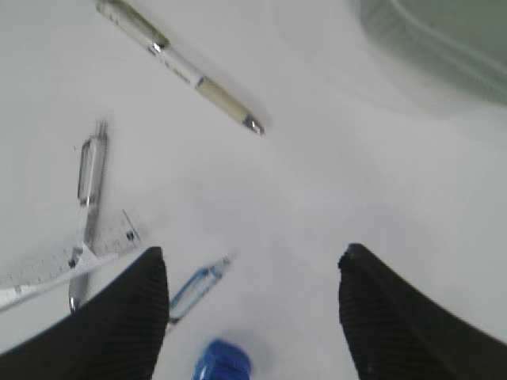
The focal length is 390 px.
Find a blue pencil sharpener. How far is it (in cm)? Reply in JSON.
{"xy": [223, 362], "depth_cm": 28.0}
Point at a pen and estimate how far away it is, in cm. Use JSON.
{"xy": [159, 47], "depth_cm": 26.0}
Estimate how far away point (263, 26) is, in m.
0.264
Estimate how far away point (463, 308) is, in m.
0.285
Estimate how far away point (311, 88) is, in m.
0.268
